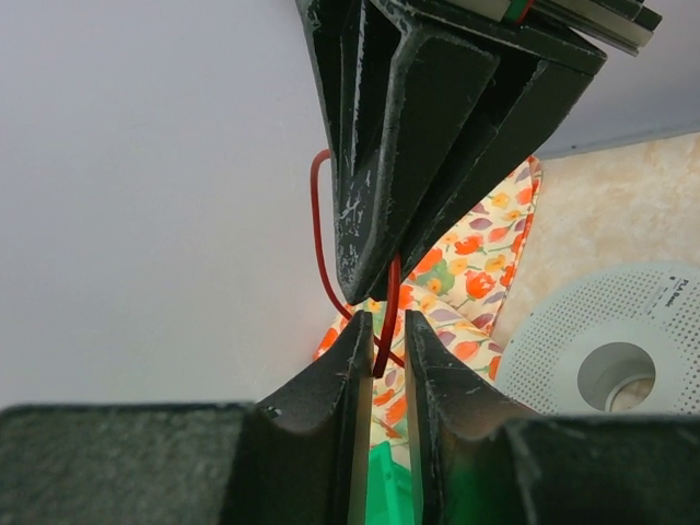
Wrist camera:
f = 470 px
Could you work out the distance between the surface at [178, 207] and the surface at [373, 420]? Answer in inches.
13.9in
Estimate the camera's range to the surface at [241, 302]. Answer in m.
0.649m
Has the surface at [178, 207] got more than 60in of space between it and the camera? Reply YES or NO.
NO
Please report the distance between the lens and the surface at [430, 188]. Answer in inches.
4.7in
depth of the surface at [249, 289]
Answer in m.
0.655m
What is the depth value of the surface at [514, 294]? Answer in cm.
52.9cm
